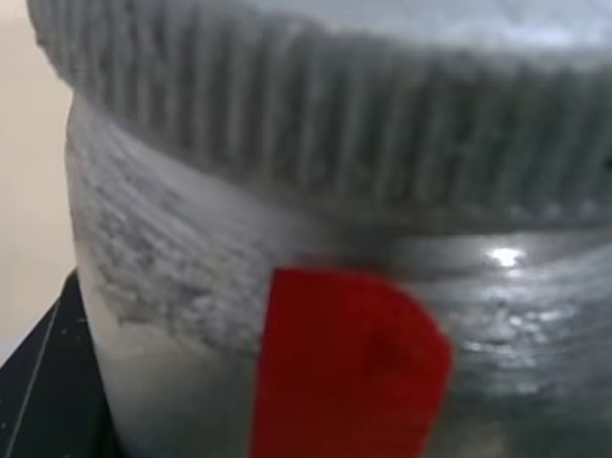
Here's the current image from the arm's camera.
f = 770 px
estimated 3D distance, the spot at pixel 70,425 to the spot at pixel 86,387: 0.4cm
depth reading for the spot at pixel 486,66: 4.2cm
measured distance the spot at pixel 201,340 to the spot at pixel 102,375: 1.6cm
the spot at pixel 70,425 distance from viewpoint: 6.1cm
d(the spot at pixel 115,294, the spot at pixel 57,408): 1.4cm
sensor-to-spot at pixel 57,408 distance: 6.3cm
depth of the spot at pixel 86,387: 6.5cm
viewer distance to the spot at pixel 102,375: 6.6cm
